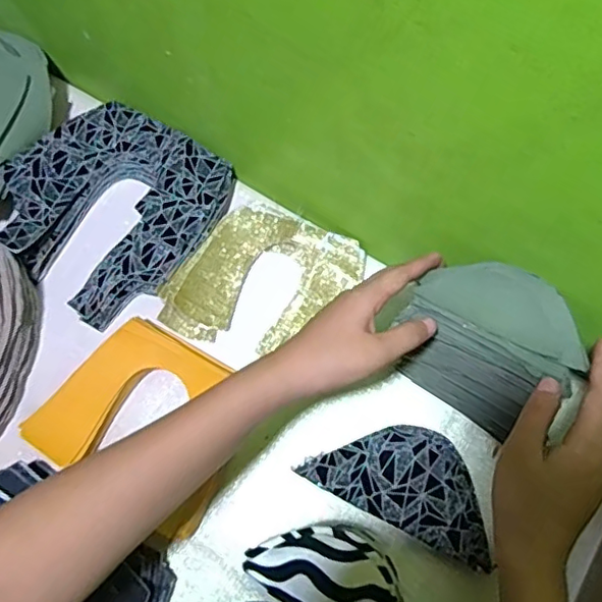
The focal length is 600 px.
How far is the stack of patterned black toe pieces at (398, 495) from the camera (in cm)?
47.4
